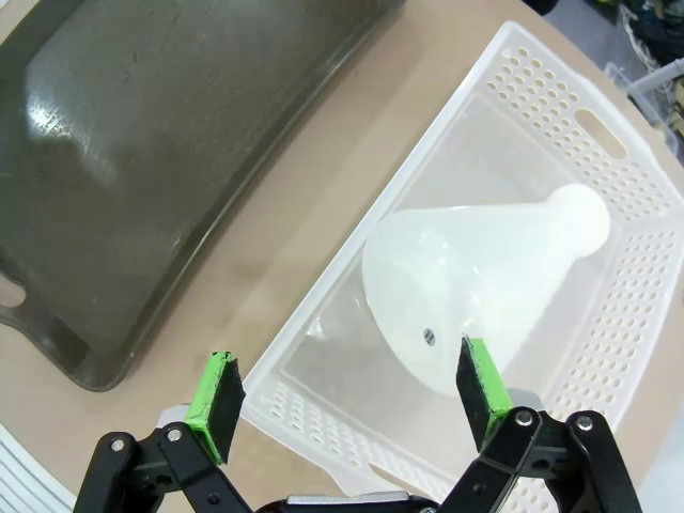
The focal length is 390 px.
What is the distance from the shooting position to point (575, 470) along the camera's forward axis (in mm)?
78

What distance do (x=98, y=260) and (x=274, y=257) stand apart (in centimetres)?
12.5

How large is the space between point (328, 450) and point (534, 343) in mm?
179

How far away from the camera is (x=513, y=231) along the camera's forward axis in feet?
0.666

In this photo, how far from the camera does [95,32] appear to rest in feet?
0.776

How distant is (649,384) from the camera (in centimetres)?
28.6

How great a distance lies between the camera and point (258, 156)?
249 mm

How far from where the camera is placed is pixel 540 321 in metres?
0.271

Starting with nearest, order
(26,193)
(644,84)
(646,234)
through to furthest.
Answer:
(26,193), (646,234), (644,84)

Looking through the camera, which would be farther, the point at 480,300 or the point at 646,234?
the point at 646,234

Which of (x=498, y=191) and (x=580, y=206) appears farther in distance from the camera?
(x=498, y=191)

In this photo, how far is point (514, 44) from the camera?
0.218 meters

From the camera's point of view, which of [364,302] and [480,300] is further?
[364,302]

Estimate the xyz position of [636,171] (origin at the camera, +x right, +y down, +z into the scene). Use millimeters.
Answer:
(232, -76, 237)

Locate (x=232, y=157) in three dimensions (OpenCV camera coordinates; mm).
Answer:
(-75, -74, 247)

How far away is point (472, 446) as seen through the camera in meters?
0.257

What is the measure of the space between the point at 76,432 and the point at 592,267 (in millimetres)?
432

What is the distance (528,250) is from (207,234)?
195 millimetres

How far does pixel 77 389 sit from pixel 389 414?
224 millimetres

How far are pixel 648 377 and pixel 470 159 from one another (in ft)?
0.921

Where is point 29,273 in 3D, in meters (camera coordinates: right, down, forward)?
(-0.233, 0.004, 0.220)

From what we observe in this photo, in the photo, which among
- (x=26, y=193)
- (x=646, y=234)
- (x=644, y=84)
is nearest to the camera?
(x=26, y=193)

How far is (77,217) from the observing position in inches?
9.03
